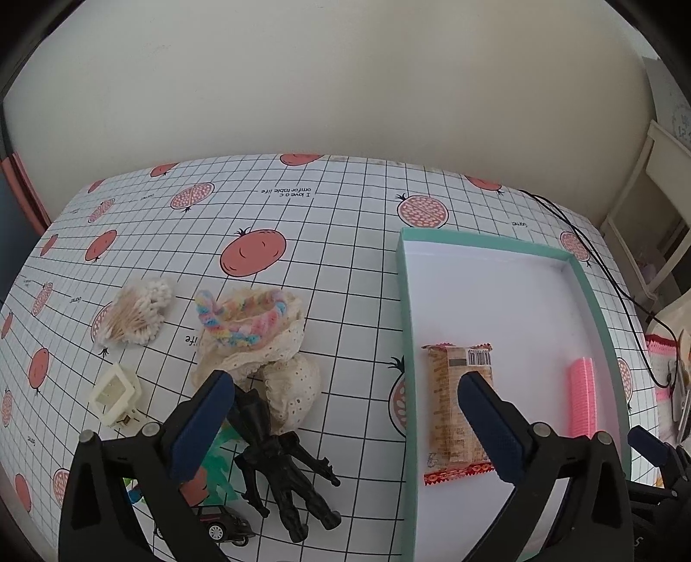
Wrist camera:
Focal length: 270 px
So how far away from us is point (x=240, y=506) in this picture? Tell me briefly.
The range from the camera to point (x=240, y=506) is 5.1 in.
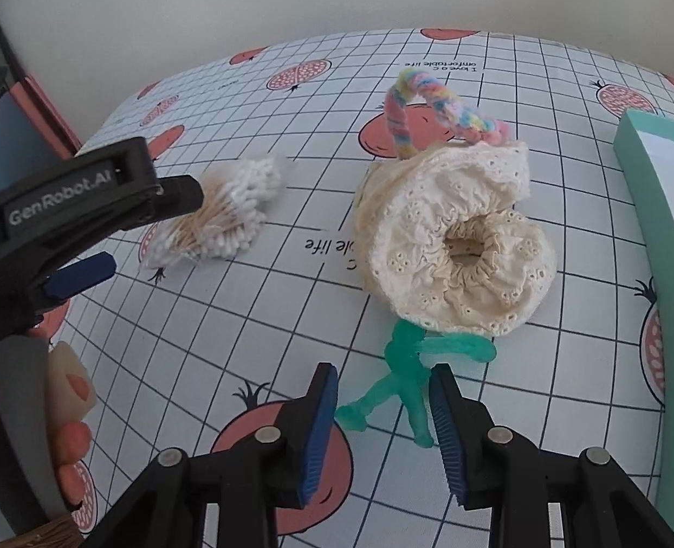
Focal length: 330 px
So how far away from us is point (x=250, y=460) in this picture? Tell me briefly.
The range from the camera to point (x=250, y=460) is 2.7 in.
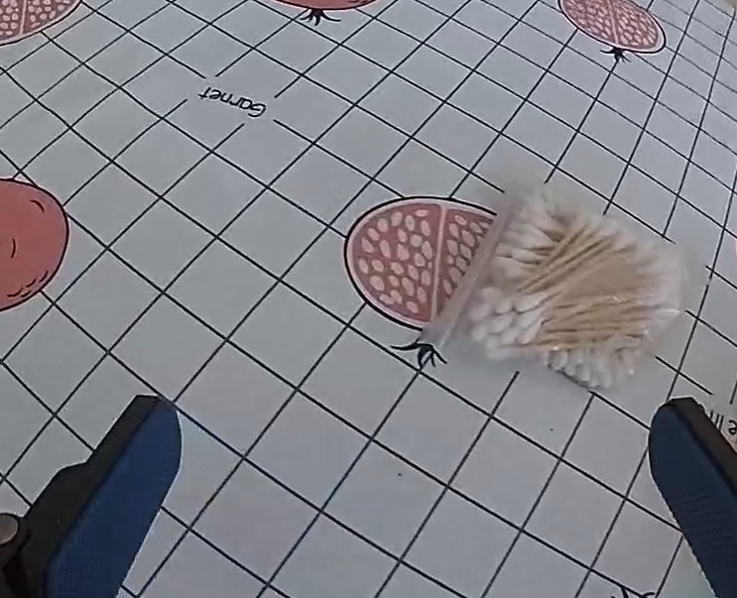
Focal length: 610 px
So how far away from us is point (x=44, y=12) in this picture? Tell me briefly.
The range from the camera to point (x=44, y=12) is 10.4 in.
